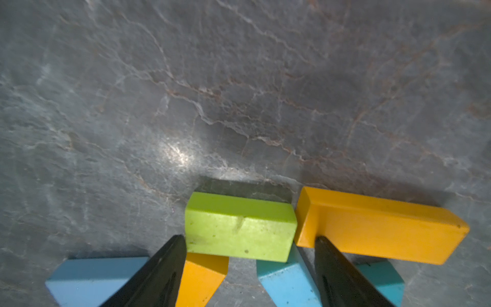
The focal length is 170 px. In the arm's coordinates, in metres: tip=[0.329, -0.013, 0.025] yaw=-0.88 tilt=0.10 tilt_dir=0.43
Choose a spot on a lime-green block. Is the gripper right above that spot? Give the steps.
Lime-green block: at (239, 228)
Where the gripper would land: (247, 244)
Error right in the picture ≈ -0.005 m
Error up in the picture ≈ 0.011 m
Picture right, in the arm's axes = (cos(yaw), sin(yaw)) = (cos(-0.88), sin(-0.88)) = (0.637, -0.771)
Picture up, in the arm's axes = (-sin(yaw), cos(yaw)) = (0.771, 0.637)
Move = error right × picture right + error up × picture up = -0.005 × (0.637, -0.771) + 0.011 × (0.771, 0.637) = (0.005, 0.011) m
New position = tip + move = (0.329, -0.013) + (0.005, 0.011) = (0.334, -0.002) m
Length of the move = √(0.005² + 0.011²) = 0.012 m
Lined up (within 0.02 m)? 0.012 < 0.02, so yes
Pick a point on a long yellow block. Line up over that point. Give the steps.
Long yellow block: at (377, 228)
Where the gripper would land: (247, 244)
Error right in the picture ≈ 0.069 m
Error up in the picture ≈ 0.010 m
Picture right, in the arm's axes = (cos(yaw), sin(yaw)) = (cos(-0.88), sin(-0.88)) = (0.637, -0.771)
Picture up, in the arm's axes = (-sin(yaw), cos(yaw)) = (0.771, 0.637)
Move = error right × picture right + error up × picture up = 0.069 × (0.637, -0.771) + 0.010 × (0.771, 0.637) = (0.052, -0.047) m
New position = tip + move = (0.329, -0.013) + (0.052, -0.047) = (0.381, -0.060) m
Length of the move = √(0.052² + (-0.047)²) = 0.070 m
Lined up before moving (within 0.02 m)? 0.070 ≥ 0.02, so no
